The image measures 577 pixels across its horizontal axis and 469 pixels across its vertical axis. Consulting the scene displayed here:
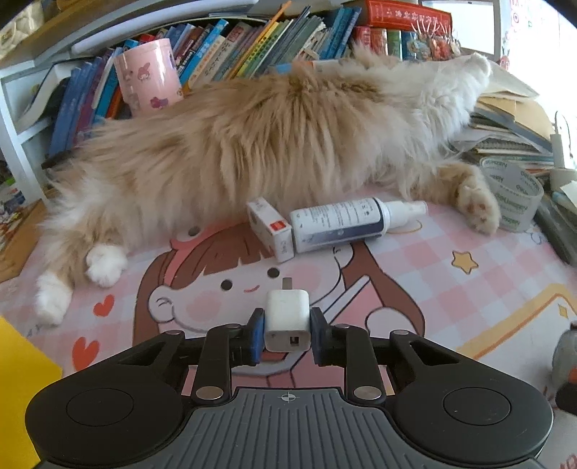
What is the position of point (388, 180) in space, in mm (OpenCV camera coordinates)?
(93, -64, 236)

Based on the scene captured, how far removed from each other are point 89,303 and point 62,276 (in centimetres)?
4.6

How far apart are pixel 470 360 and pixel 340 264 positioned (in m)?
0.14

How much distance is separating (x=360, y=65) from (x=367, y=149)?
148 millimetres

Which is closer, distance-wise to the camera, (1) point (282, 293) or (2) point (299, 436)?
(2) point (299, 436)

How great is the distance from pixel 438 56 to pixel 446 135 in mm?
246

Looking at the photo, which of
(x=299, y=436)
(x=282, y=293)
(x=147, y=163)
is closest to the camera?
(x=299, y=436)

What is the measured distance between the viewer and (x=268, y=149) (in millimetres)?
209

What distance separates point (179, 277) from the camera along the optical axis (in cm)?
20.8

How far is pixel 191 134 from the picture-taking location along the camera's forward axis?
0.20 metres

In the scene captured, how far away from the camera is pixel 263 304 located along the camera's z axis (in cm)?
18.2

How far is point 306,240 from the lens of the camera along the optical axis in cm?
19.4

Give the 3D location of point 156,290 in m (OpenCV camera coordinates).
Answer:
(-0.109, 0.034, 0.199)

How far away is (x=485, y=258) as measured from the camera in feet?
0.61

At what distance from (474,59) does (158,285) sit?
573 mm

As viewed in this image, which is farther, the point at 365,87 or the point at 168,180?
the point at 365,87

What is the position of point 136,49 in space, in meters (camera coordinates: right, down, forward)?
(-0.206, -0.265, 0.241)

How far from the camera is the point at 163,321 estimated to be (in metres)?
0.18

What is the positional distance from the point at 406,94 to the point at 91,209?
1.138 ft

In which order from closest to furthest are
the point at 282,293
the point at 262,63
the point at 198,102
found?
the point at 282,293 → the point at 198,102 → the point at 262,63

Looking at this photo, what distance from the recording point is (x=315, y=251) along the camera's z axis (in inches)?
8.37

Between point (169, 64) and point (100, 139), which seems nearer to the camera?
point (100, 139)

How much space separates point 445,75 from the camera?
274mm
